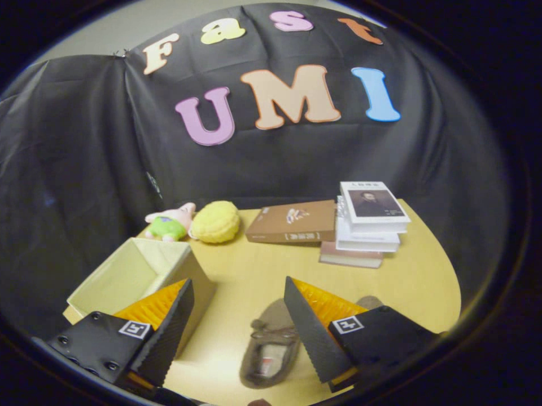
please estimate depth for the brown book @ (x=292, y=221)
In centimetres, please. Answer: approximately 54.0 cm
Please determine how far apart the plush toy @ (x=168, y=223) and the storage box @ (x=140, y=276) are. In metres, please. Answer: approximately 0.248 m
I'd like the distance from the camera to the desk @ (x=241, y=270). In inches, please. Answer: approximately 17.5 in
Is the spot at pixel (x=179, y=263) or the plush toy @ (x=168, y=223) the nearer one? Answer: the spot at pixel (x=179, y=263)
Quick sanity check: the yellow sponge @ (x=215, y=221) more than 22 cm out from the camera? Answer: yes
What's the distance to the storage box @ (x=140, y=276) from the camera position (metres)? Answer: approximately 0.362 m
